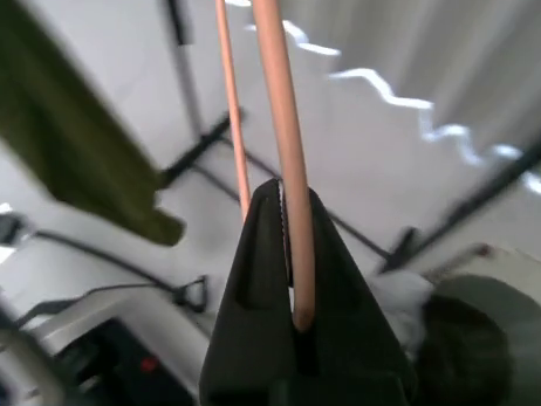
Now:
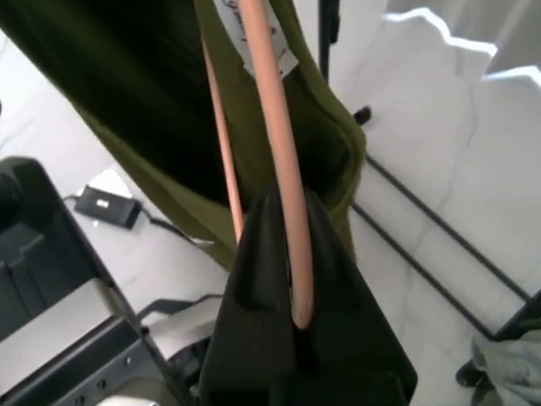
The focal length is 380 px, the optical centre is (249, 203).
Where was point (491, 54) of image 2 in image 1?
[335, 56]
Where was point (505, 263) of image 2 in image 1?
[363, 228]
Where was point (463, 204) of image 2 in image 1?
[325, 182]
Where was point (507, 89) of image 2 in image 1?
[348, 87]
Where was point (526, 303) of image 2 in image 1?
[383, 257]
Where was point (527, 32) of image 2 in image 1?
[356, 36]
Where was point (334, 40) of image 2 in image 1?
[185, 42]
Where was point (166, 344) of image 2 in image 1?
[53, 343]
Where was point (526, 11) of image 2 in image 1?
[351, 18]
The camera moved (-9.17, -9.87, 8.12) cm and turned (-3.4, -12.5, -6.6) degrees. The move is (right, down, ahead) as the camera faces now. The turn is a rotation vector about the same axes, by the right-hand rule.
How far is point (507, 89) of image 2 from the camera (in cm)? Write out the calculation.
Same point in image 1: (348, 87)
Lens distortion: small
With the camera's turn undone = (348, 87) rotated by (3.4, 12.5, 6.6) degrees = (463, 69)
Disparity in x = 463 − 507 = -44 px
Pixels from centre = 463 − 249 = 214 px
Depth = (focal length × move right − pixels from centre × move ahead) / disparity = (380 × (-9.17) − 214 × 8.12) / (-44) = (-3484.6 − 1737.68) / (-44) = -5222.28 / (-44) = 118.7 cm
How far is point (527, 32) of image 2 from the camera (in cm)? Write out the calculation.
Same point in image 1: (356, 36)
Lens distortion: too large to triangulate
Estimated depth ≈ 106.7 cm
